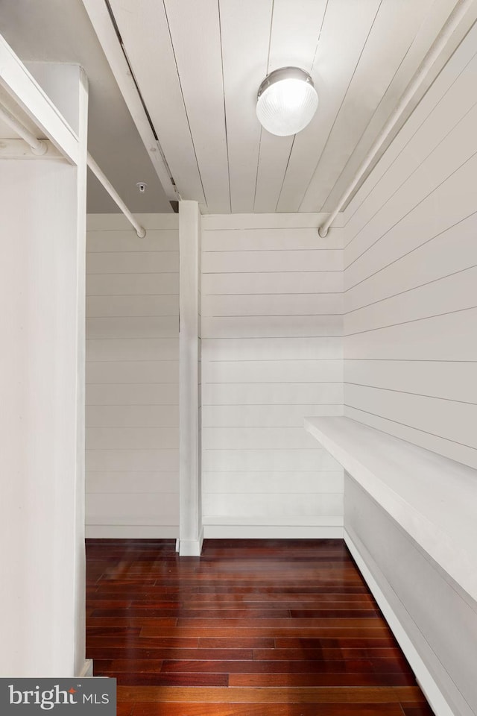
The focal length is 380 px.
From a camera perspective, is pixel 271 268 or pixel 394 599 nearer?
pixel 394 599

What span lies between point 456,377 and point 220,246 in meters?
2.05

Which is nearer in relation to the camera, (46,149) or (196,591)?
(46,149)

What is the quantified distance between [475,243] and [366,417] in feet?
4.43

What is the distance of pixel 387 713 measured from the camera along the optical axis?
150cm

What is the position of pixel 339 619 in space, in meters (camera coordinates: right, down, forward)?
(0.53, 1.38, 2.04)

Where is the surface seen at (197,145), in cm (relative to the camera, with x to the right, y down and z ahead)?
(-21, -110, 199)

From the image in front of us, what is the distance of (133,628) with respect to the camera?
1.99m

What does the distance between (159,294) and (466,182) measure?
2261 mm

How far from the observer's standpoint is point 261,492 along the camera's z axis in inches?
116

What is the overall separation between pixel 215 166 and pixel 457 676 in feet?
8.32

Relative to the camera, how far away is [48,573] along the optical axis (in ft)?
4.84

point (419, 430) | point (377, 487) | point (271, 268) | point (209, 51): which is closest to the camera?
point (377, 487)

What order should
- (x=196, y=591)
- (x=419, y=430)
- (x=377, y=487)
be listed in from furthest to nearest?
(x=196, y=591), (x=419, y=430), (x=377, y=487)

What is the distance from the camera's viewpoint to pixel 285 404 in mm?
2965

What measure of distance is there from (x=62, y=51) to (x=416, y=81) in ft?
4.34

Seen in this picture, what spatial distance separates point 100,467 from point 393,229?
2.67 metres

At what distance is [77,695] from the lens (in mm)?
1439

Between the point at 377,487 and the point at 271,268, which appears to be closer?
the point at 377,487

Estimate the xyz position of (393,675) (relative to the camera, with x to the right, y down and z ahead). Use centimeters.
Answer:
(68, 138, 168)

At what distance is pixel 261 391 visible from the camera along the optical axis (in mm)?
2965

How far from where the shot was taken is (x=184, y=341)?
8.96 feet

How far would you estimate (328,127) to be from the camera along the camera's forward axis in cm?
183
